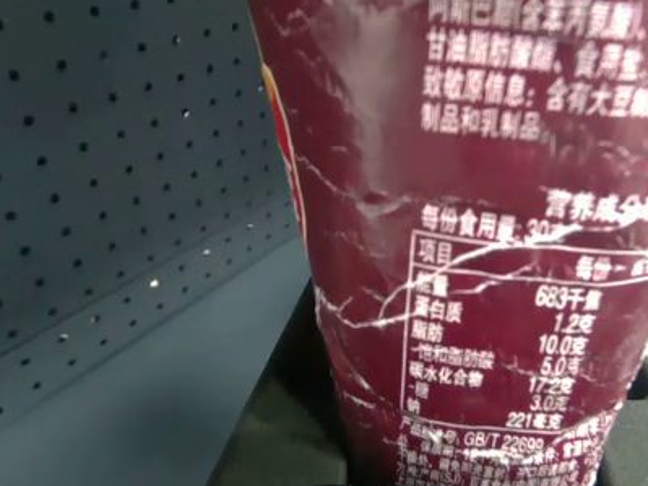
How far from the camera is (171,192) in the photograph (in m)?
0.406

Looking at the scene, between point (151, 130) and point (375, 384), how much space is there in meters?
0.343

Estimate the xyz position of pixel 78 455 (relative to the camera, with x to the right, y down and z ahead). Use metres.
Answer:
(-0.154, 0.136, 0.364)

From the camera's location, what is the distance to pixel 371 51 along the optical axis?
4.7 cm

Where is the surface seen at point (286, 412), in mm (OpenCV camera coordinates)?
(-5, 25, 82)

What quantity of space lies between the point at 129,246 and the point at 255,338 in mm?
123

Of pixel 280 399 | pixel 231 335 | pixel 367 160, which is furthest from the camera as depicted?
pixel 231 335

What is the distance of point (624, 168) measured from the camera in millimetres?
44

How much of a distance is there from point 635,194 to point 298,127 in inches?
1.30

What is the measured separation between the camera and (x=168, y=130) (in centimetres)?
38.6

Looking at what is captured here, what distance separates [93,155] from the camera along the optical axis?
13.86 inches

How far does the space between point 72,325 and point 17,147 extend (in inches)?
5.03

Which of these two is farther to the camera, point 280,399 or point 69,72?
point 69,72

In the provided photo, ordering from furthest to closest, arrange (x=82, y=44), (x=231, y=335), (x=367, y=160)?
1. (x=231, y=335)
2. (x=82, y=44)
3. (x=367, y=160)

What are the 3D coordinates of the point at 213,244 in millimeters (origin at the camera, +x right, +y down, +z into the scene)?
(-88, 2, 463)

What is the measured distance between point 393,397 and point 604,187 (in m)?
0.035

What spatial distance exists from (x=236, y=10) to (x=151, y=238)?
0.171 meters

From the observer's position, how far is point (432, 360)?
0.060 m

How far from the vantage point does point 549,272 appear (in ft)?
0.168

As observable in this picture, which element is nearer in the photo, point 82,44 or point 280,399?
point 280,399

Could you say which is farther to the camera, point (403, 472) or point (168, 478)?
point (168, 478)

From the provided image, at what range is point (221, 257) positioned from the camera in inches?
18.79

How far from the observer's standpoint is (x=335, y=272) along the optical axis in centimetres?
6.2
